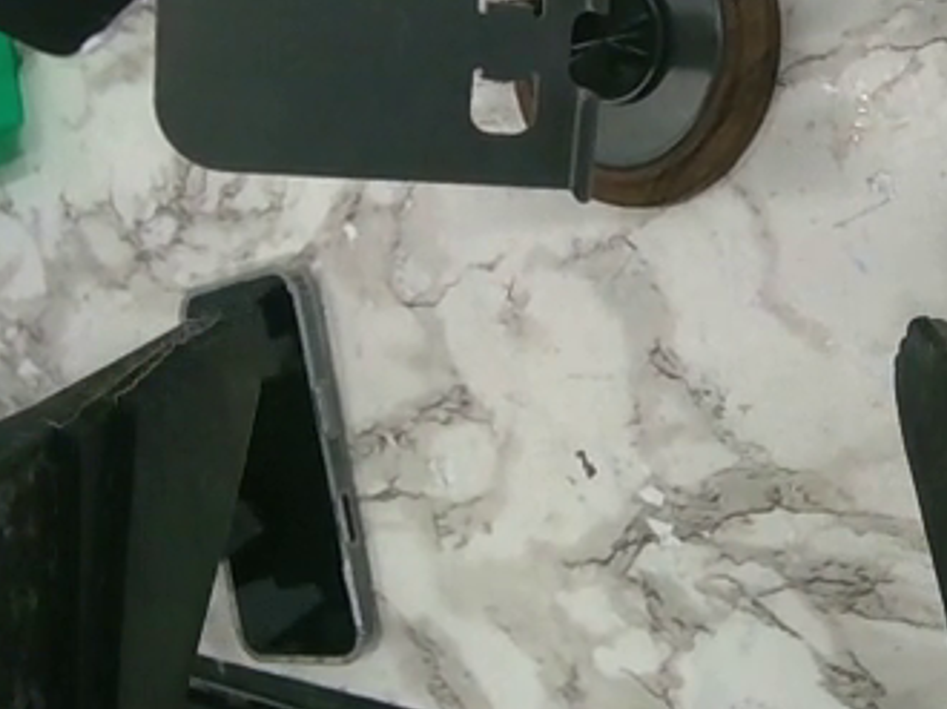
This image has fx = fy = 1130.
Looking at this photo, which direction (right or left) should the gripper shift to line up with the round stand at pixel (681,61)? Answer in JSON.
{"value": "right"}
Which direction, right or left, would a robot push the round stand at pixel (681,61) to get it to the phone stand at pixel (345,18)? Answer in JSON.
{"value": "left"}
